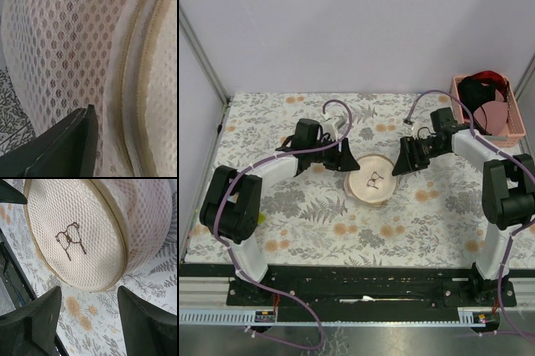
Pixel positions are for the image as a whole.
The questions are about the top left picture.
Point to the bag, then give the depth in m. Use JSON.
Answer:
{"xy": [80, 22], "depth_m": 0.161}

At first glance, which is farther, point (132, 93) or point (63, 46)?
point (63, 46)

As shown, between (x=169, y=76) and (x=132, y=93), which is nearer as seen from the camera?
(x=132, y=93)

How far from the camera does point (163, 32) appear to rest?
6.18 inches

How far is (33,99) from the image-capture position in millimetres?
187

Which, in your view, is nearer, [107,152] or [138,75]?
[138,75]

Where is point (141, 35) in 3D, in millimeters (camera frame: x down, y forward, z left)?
(-20, 144, -20)

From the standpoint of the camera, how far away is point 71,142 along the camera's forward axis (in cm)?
11.6

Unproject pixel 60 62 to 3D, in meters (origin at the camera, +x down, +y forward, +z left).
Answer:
(-0.011, 0.167, 0.011)

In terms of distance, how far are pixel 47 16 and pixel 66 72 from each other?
2.5cm

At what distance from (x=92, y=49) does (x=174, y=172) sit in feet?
0.21

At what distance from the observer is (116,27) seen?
5.80 inches

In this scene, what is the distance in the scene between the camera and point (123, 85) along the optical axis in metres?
0.15

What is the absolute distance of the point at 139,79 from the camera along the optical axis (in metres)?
0.14

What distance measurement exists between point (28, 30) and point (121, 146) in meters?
0.07

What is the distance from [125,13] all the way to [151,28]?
0.45 inches

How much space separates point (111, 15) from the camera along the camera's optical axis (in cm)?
15.6

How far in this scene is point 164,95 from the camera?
165 millimetres
